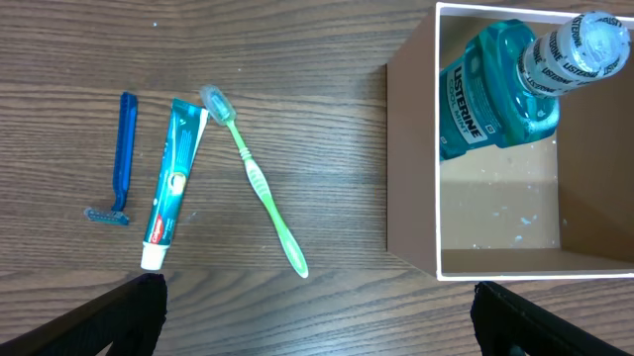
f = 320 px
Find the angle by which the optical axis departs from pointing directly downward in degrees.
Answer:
8
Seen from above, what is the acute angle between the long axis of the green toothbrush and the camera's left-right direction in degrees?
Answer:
62
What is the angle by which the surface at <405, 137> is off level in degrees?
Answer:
88
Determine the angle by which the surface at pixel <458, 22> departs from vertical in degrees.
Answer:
1
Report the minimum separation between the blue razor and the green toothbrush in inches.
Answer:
2
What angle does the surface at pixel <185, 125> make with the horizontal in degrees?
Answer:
34
